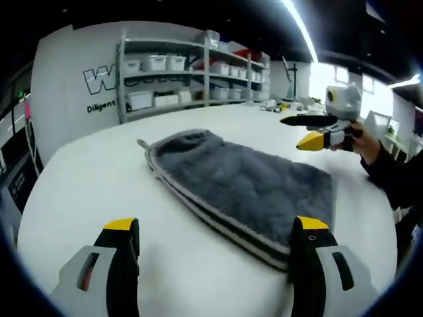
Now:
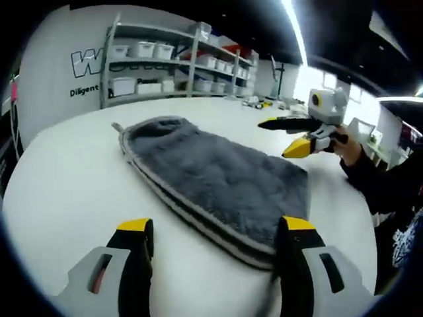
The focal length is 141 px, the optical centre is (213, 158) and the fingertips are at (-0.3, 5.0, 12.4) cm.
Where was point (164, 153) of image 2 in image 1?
[193, 168]
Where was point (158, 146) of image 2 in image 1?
[186, 161]
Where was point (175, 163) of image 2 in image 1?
[205, 177]
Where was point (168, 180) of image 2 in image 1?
[201, 194]
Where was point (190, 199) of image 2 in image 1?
[223, 212]
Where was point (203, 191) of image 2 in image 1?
[235, 202]
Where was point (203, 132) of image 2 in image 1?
[229, 143]
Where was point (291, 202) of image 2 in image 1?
[317, 206]
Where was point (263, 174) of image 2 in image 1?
[290, 181]
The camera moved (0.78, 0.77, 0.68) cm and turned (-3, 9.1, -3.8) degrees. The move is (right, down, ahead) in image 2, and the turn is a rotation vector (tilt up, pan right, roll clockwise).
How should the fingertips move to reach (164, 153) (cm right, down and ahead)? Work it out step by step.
Same point in image 1: (193, 168)
Lens distortion: small
Corrected for the turn = (193, 168) rotated by (3, -9.1, 3.8) degrees = (169, 159)
Parallax in y = 159 - 153 = 6 px, too small to triangulate
Depth ≈ 20.1 cm
Right of the camera ≈ -7.3 cm
Down from the camera ≈ -0.7 cm
From the fingertips = (right, down, depth) - fingertips = (-7.3, -0.7, 20.1) - (-0.3, 5.0, 12.4) = (-7.0, -5.7, 7.7) cm
If I closed now, would that point be between the fingertips? no
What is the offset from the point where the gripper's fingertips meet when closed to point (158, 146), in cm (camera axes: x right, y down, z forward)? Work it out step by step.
Same point in image 1: (186, 161)
Lens distortion: small
Corrected for the turn = (186, 161) rotated by (3, -9.1, 3.8) degrees = (162, 151)
Parallax in y = 151 - 146 = 5 px, too small to triangulate
Depth ≈ 21.0 cm
Right of the camera ≈ -8.8 cm
Down from the camera ≈ -1.8 cm
From the fingertips = (right, down, depth) - fingertips = (-8.8, -1.8, 21.0) - (-0.3, 5.0, 12.4) = (-8.5, -6.8, 8.6) cm
If I closed now, would that point be between the fingertips? no
